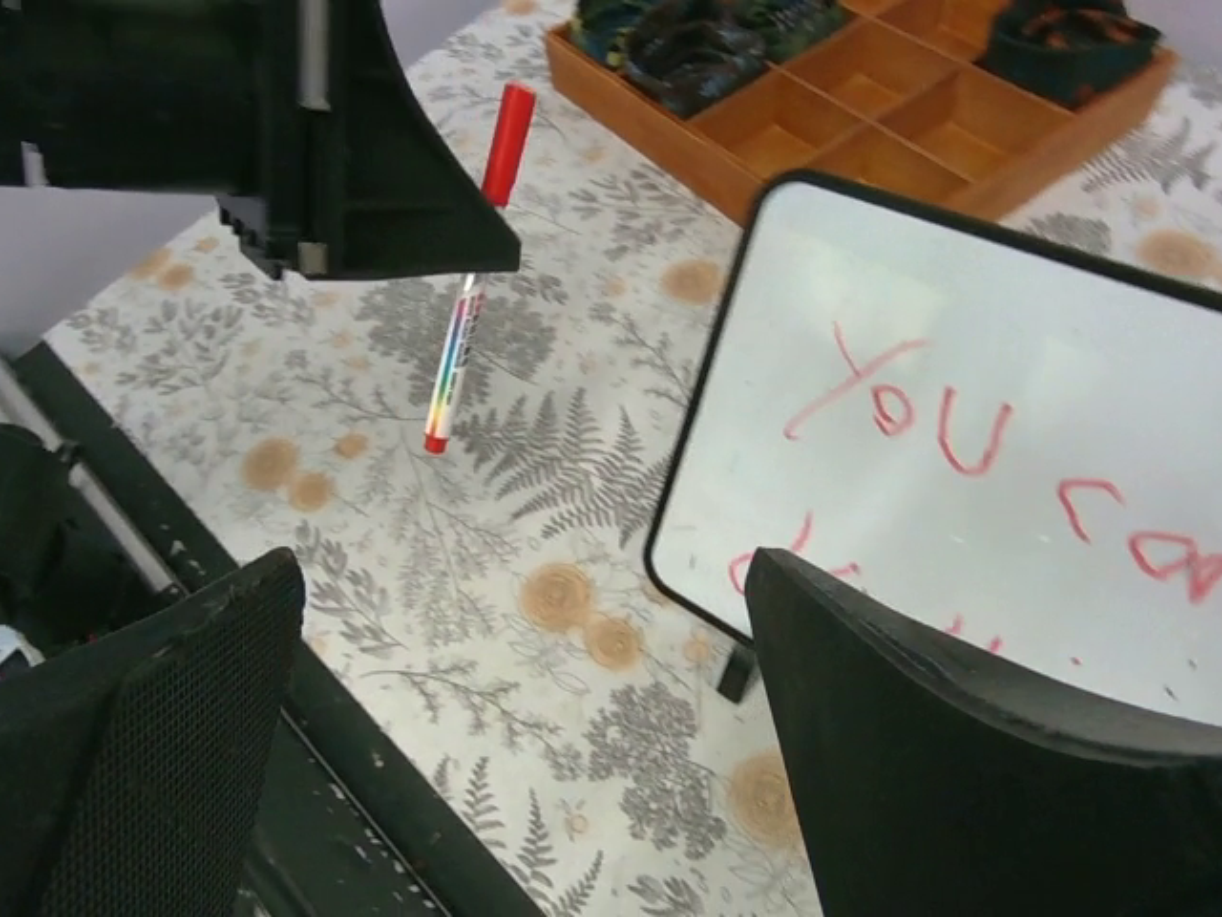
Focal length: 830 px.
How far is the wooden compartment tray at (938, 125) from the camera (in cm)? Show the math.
Actual span ≈ 38.4 cm
Opposite edges: (587, 112), (1152, 108)
Apparent span = sqrt((1152 - 587)^2 + (112 - 108)^2) = 565 px
Distance from the camera = focal length * actual span / apparent span = 830 * 38.4 / 565 = 56.4 cm
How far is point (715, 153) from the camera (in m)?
0.549
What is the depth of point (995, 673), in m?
0.089
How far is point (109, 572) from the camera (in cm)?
47.6
